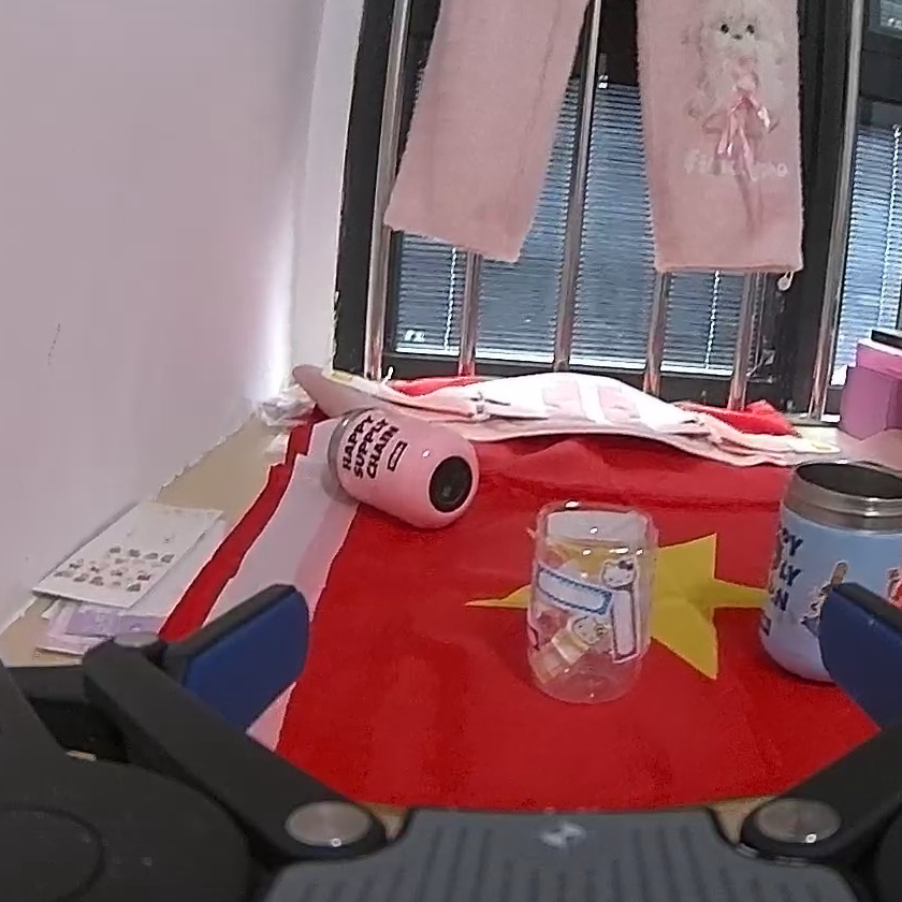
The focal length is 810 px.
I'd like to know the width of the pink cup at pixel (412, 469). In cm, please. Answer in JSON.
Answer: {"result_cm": 7.9}
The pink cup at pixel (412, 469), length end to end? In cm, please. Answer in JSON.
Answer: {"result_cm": 13.0}
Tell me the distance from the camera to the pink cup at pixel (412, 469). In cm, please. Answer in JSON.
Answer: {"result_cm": 61.8}
